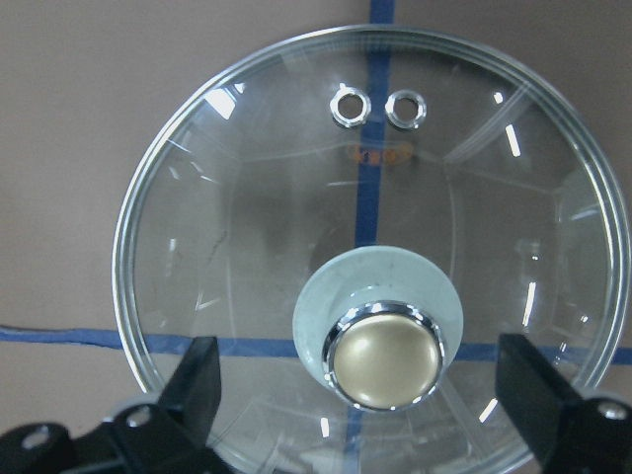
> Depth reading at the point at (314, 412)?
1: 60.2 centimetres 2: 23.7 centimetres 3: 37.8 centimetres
2
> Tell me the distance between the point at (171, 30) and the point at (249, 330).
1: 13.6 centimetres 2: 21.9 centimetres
1
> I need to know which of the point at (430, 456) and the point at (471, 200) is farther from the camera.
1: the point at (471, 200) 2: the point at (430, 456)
2
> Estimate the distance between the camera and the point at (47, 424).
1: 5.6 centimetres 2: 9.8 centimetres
2
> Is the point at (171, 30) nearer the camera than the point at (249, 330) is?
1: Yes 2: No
1
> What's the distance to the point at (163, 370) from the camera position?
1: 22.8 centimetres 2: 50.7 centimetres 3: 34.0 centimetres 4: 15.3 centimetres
1
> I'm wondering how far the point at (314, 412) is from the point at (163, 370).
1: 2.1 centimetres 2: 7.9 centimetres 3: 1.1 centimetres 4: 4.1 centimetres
2
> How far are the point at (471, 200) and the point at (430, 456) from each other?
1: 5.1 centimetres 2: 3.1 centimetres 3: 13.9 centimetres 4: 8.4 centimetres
3
